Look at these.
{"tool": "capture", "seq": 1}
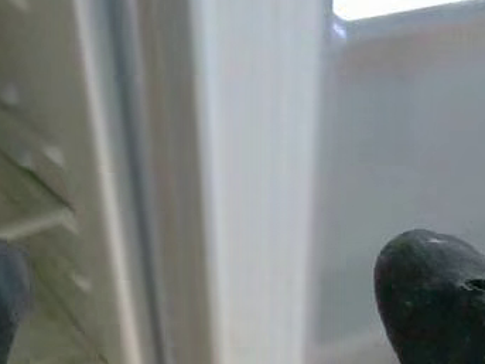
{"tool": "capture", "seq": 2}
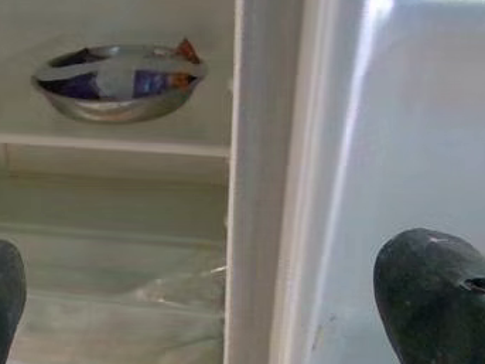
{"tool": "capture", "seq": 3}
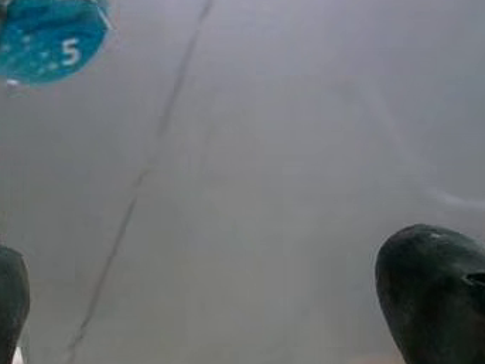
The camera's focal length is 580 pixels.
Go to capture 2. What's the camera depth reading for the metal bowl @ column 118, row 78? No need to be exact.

Depth: 0.50 metres.

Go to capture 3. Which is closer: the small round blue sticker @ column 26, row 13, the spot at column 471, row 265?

I'd say the spot at column 471, row 265.

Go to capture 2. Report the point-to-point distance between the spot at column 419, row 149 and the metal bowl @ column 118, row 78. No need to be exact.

It's about 0.33 metres.

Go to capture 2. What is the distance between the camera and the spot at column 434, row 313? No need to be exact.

0.09 metres from the camera.

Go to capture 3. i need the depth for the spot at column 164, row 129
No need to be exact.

Close to 0.33 metres.

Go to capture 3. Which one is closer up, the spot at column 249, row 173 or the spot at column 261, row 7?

The spot at column 261, row 7 is in front.

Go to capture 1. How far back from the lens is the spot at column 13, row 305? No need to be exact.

I'd estimate 0.09 metres.

